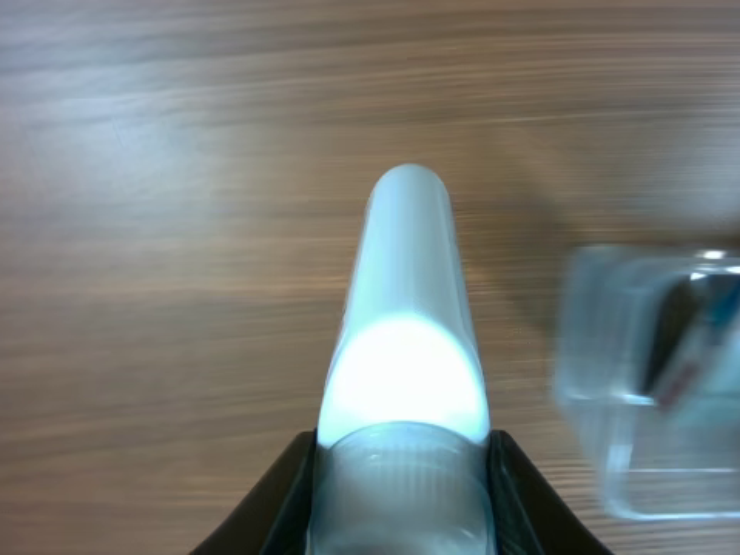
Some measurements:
Depth to the spot at pixel (549, 236), please. Answer in metres. Roughly is fine.
Answer:
about 0.29 m
What's the as-the-crow-flies distance from the spot at pixel (639, 376) to the spot at pixel (549, 236), in metres? Roughly is fine.
Answer:
about 0.12 m
Estimate how far from the lens the spot at pixel (289, 91) is. Answer in metres. Roughly is fine.
Answer:
about 0.27 m
i need the depth for the spot at pixel (245, 520)
Answer in metres. Roughly is fine.
Answer:
about 0.06 m
Length of the straight line joining the spot at pixel (289, 91) and the spot at pixel (507, 426), in metres? Roughly is fine.
Answer:
about 0.25 m
How far does the camera sit from the spot at pixel (688, 159), in metres? Roughly is fine.
Answer:
about 0.28 m
How far is the spot at pixel (688, 159) located from the spot at pixel (63, 40), in metres? Roughly is fine.
Answer:
about 0.35 m
